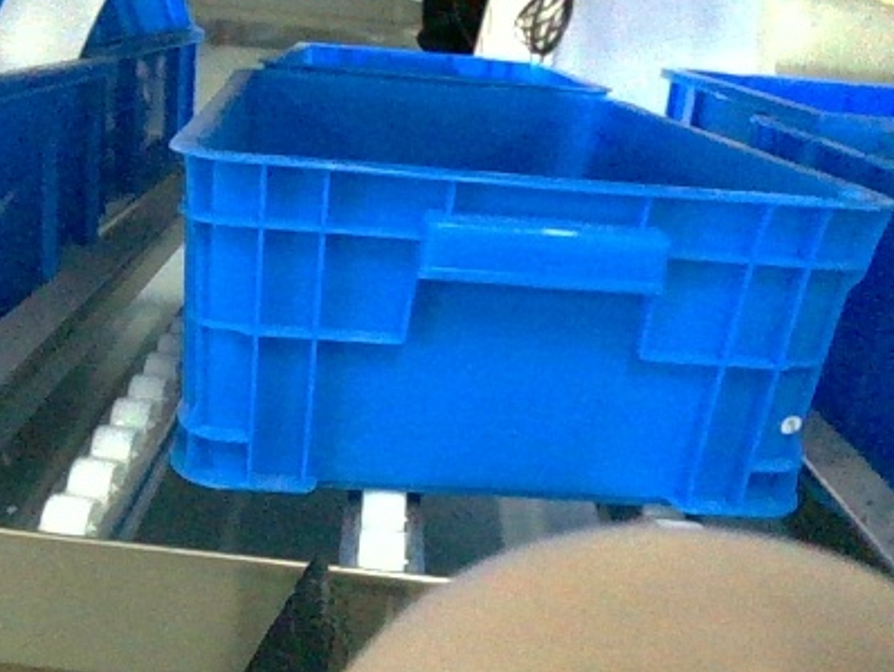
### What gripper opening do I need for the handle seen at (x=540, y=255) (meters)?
Approximately 0.028 m

